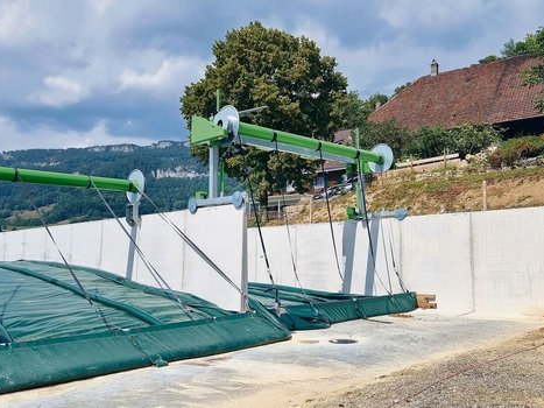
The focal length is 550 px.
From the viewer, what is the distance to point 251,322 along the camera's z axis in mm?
8141

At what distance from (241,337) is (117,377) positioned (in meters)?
2.08

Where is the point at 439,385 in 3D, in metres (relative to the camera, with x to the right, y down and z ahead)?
(1.56, 1.68, 5.03)

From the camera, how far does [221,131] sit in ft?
32.0

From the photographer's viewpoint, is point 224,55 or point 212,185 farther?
point 224,55

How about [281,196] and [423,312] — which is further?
[281,196]

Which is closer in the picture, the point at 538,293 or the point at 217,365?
the point at 217,365

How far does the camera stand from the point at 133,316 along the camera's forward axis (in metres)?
8.07

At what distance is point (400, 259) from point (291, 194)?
56.6 ft

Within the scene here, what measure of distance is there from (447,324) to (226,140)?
5.18 meters

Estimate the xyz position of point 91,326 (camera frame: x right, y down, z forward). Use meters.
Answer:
(-2.41, 1.65, 7.48)

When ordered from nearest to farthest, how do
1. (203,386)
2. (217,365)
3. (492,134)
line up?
(203,386) → (217,365) → (492,134)

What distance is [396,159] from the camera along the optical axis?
78.9 feet

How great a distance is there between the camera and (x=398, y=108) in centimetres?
3202

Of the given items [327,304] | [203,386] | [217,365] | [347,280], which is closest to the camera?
[203,386]

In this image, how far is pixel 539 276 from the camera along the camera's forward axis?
10.4 m

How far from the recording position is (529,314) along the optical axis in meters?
10.5

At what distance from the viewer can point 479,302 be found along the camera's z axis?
1126 centimetres

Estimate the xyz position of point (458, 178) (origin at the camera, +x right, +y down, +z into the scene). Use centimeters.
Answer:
(626, -84, 1817)

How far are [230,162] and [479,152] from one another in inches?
404

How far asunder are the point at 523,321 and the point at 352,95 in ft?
126

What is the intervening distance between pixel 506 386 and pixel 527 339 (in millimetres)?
3377

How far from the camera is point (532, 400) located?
14.3 ft
